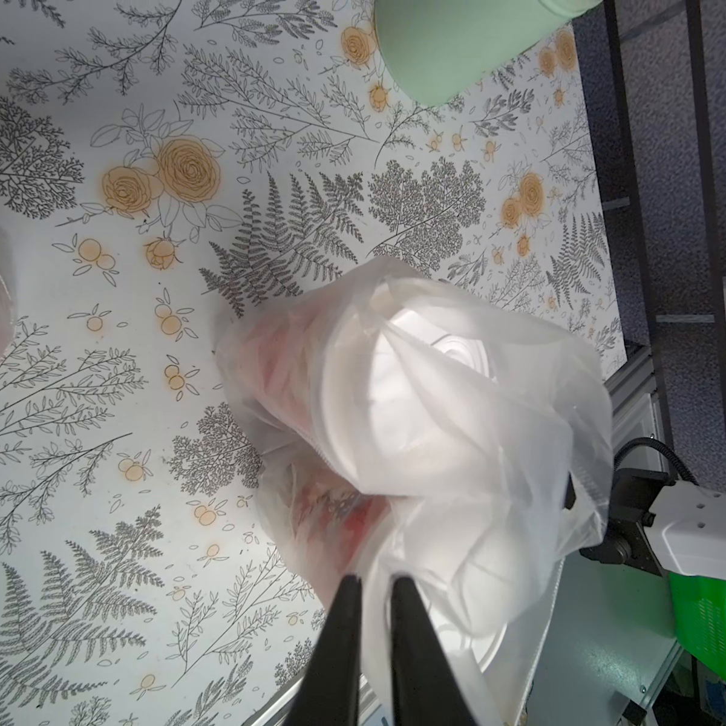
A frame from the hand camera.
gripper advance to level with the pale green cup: 30.8 cm.
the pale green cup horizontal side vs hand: Right.
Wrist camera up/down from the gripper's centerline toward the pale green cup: Up.
